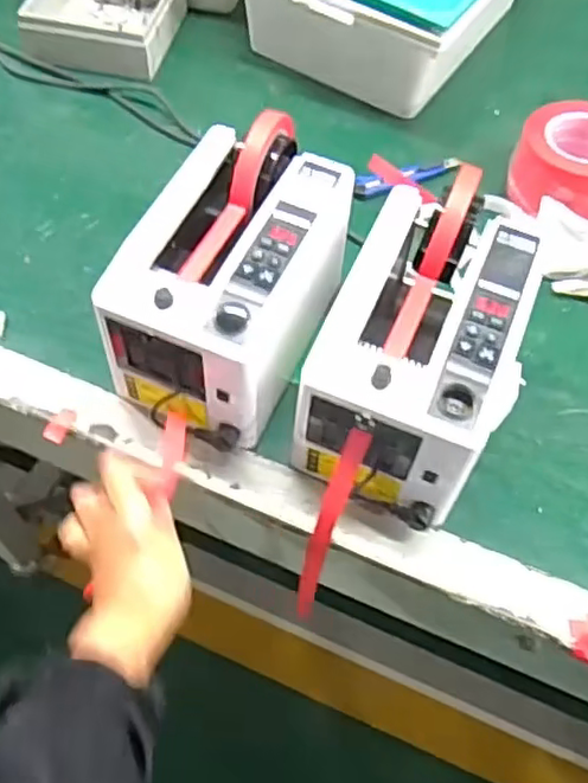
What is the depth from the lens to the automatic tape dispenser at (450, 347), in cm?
59.6
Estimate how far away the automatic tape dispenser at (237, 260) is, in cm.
60.9
